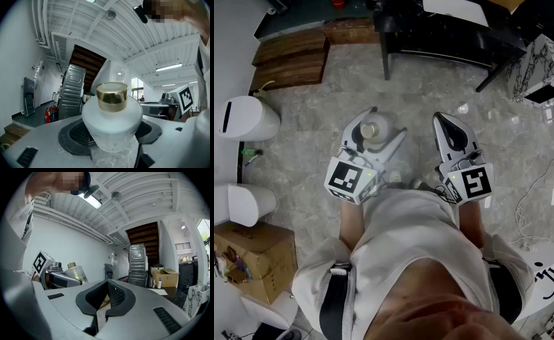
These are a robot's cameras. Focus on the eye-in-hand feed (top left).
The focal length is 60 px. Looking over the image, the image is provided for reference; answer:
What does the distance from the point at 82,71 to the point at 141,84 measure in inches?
271.31

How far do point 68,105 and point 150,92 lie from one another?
701.8 centimetres

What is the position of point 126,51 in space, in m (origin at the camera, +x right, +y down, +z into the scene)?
(0.723, -1.178, 1.755)

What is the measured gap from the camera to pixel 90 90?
10.275 ft

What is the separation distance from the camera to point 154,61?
1.785 meters

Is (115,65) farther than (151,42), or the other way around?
(115,65)

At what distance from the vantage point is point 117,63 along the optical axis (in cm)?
217.8

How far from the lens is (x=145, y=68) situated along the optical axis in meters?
2.457

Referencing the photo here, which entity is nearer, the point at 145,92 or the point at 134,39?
the point at 134,39

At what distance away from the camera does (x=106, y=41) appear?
150.8 cm

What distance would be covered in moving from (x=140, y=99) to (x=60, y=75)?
7.516 m

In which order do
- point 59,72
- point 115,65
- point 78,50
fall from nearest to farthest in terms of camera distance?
point 78,50 → point 115,65 → point 59,72

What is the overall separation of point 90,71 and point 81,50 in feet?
3.207

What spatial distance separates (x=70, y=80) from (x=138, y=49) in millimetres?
2273

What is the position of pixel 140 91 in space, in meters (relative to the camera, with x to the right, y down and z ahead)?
(4.252, 0.832, 5.883)

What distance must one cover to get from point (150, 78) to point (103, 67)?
3.568 metres

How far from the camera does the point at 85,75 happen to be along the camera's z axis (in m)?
2.611

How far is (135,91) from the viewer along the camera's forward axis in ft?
21.058

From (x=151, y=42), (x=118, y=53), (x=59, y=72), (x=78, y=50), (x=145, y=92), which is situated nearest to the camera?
(x=151, y=42)

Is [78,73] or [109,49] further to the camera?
[109,49]

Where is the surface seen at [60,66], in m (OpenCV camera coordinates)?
(-2.419, -0.957, 2.604)

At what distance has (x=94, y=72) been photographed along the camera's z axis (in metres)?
2.601

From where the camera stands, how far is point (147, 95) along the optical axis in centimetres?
515.6
